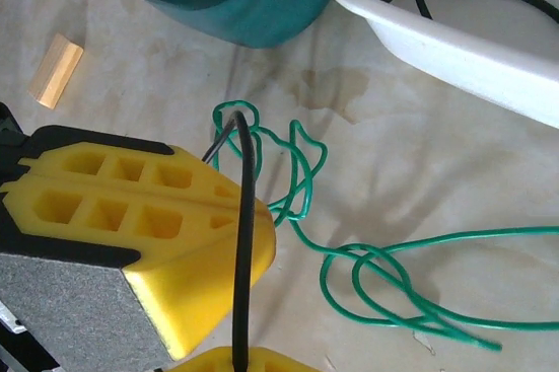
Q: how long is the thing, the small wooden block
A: 5.7cm
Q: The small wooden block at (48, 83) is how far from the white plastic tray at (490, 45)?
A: 33.4cm
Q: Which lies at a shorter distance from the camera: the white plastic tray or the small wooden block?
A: the white plastic tray
